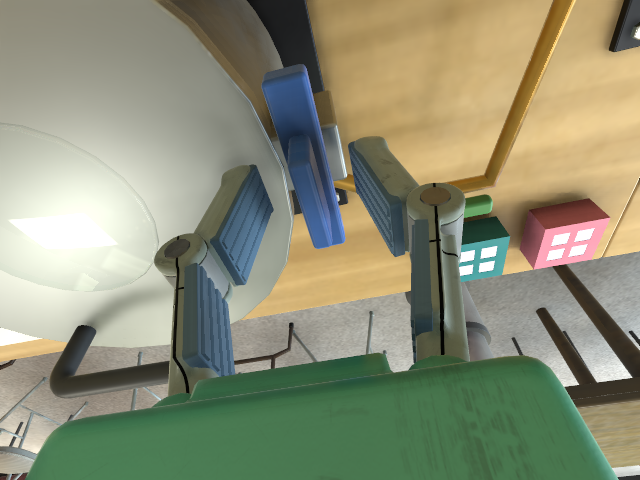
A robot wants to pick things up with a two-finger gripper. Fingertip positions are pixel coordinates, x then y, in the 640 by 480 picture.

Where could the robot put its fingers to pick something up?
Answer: [[517, 238], [602, 201]]

